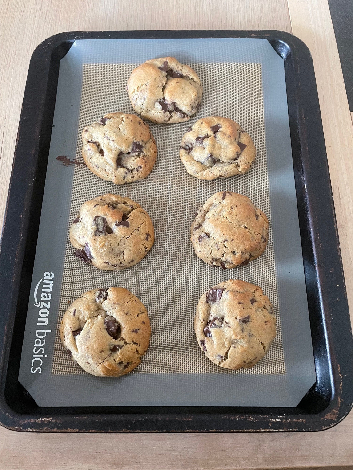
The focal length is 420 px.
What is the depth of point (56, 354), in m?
0.433
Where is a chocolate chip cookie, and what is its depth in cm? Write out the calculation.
Position in the image: (106, 331)
Edge pixels: (104, 289), (107, 375)
Span in the image = √((107 − 104)² + (375 − 289)²) = 86 px
Physical span ≈ 8.9 cm
Distance = focal length × physical span / span in the image = 420 × 8.9 / 86 = 43.5 cm
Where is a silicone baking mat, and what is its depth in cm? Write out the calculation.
Position in the image: (171, 216)
Edge pixels: (166, 402), (180, 41)
Span in the image = √((180 − 166)² + (402 − 41)²) = 361 px
Physical span ≈ 41.0 cm
Distance = focal length × physical span / span in the image = 420 × 41.0 / 361 = 47.7 cm
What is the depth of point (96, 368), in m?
0.413
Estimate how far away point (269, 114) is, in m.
0.527
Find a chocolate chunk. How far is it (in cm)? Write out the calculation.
Position in the image: (170, 107)
Edge pixels: (158, 101), (186, 115)
Span in the image = √((186 − 158)² + (115 − 101)²) = 31 px
Physical span ≈ 3.9 cm
Distance = focal length × physical span / span in the image = 420 × 3.9 / 31 = 52.8 cm
